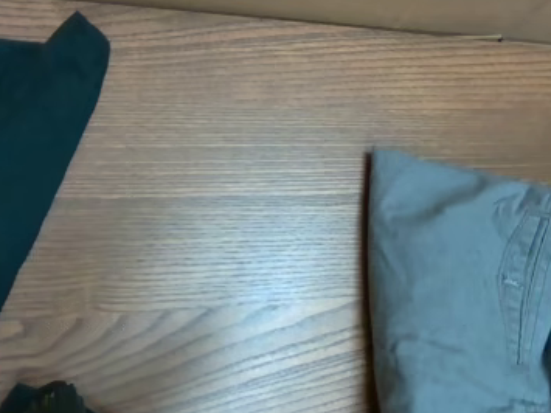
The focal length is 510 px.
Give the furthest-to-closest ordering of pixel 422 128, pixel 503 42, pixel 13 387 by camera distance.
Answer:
pixel 503 42 > pixel 422 128 > pixel 13 387

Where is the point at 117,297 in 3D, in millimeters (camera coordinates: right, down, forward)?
(-119, 70, 394)

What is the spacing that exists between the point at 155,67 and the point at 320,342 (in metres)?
0.27

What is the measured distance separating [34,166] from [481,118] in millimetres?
401

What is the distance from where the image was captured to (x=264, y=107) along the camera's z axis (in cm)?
45.0

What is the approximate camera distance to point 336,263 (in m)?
0.43

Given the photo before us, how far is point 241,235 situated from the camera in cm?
42.2

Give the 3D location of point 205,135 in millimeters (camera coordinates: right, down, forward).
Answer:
(-57, -58, 434)

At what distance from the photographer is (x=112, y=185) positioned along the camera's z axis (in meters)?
0.41

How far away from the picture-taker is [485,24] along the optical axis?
0.50 metres

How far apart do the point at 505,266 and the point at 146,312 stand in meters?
0.31

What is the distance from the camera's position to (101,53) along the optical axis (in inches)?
16.44

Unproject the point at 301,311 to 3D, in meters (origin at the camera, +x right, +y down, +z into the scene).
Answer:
(0.023, 0.088, 0.418)

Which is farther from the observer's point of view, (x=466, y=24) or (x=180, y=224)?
(x=466, y=24)

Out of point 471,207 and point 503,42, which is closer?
point 471,207

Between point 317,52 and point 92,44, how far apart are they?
19.0 cm

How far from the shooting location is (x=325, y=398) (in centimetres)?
40.7

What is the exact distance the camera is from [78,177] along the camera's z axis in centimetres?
40.7

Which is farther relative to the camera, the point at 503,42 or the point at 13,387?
the point at 503,42

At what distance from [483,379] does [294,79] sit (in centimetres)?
30.9

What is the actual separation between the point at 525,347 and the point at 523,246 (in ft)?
0.29

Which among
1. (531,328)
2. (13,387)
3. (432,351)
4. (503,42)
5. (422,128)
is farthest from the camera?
(503,42)

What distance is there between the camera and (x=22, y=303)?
38.1 centimetres
